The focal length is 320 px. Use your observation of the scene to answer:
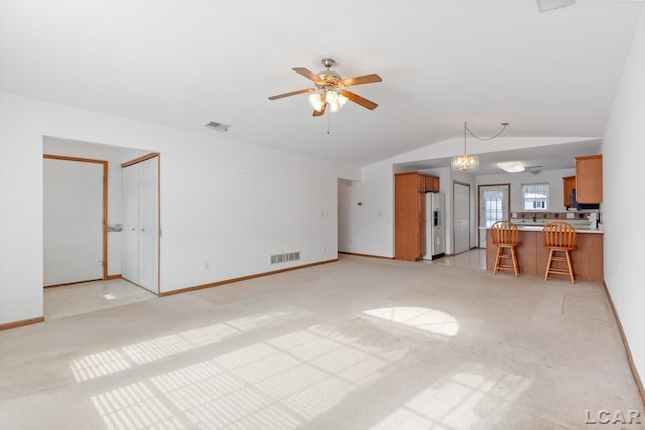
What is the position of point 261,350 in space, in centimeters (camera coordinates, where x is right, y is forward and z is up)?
(-54, 277, -120)

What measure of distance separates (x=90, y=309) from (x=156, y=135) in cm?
245

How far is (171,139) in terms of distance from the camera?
4.64 meters

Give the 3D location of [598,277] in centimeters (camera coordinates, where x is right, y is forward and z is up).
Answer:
(460, 526, -104)

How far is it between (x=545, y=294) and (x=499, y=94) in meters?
2.91

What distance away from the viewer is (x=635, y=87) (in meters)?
2.36

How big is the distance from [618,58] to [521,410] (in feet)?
9.77

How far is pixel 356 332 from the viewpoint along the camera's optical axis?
125 inches

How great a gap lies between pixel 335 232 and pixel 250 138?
3.26 meters

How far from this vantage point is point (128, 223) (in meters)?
5.62

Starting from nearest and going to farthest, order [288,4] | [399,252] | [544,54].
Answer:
[288,4] < [544,54] < [399,252]

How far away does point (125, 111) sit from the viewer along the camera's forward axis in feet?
13.0

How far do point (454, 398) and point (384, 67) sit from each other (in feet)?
9.75

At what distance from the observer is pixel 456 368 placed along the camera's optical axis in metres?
2.45

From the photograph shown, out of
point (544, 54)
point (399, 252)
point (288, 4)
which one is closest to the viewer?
point (288, 4)

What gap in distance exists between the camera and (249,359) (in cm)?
262

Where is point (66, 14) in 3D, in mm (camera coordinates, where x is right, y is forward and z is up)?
(-1867, 2297, 1460)

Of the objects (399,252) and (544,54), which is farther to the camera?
(399,252)

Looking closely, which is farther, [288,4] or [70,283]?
[70,283]

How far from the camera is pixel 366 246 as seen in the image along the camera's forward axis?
843 cm

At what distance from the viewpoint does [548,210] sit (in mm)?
9039

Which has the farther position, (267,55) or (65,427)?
(267,55)

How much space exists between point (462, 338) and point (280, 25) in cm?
320
